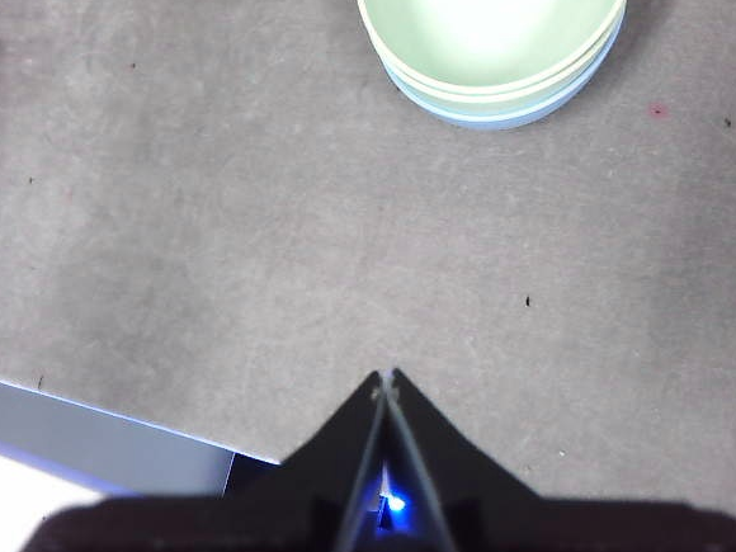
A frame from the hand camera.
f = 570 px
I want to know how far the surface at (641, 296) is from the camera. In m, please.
The surface at (641, 296) sits about 0.32 meters away.
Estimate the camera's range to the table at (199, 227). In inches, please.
The table at (199, 227) sits about 16 inches away.
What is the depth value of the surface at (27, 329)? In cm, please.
Around 43 centimeters.
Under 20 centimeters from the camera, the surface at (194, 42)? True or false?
False
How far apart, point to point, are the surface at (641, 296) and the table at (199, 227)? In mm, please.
Estimated: 288 millimeters.
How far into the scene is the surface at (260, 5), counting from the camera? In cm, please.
Somewhere near 42 centimeters.
